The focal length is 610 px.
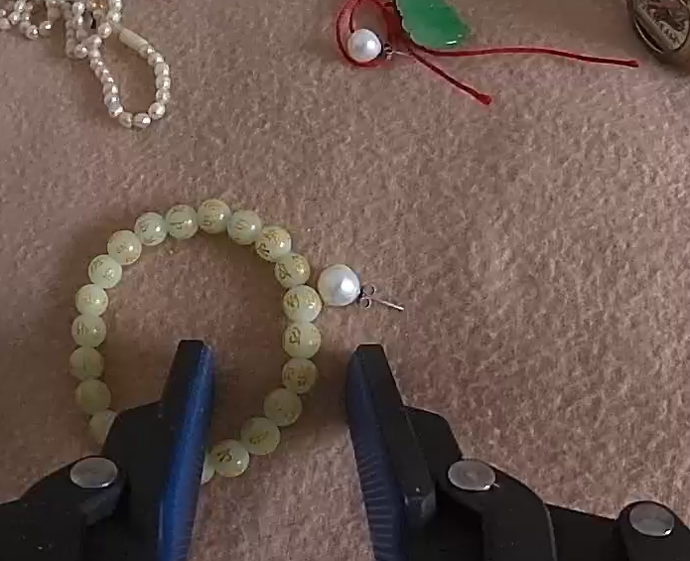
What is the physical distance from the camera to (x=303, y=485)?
119mm

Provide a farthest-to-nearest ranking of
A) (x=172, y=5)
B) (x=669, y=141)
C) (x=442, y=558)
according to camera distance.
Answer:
(x=172, y=5) > (x=669, y=141) > (x=442, y=558)

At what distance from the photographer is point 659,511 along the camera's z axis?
7.2cm

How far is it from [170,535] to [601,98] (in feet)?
0.45

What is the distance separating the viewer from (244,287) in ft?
0.44

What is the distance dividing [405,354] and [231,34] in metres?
0.10

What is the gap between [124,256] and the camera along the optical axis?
132mm

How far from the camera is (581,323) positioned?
5.00 inches

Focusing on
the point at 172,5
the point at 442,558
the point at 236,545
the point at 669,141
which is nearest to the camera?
the point at 442,558

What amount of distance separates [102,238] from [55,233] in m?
0.01

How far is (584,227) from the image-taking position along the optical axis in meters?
0.13

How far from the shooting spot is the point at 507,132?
141 millimetres

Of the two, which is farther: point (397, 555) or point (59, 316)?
point (59, 316)

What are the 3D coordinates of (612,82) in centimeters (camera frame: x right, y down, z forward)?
(7.2, -4.9, 14.5)

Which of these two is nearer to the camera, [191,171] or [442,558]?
[442,558]

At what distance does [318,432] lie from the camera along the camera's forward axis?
123 mm

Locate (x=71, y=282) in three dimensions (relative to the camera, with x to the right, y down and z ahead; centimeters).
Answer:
(-6.4, 0.2, 13.5)

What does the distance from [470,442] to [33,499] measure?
8.3 cm

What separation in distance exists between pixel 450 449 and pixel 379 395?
1.7 centimetres

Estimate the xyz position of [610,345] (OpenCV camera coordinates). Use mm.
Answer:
(58, 15, 125)

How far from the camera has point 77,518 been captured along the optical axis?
6.8cm

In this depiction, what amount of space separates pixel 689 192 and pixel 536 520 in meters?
0.10
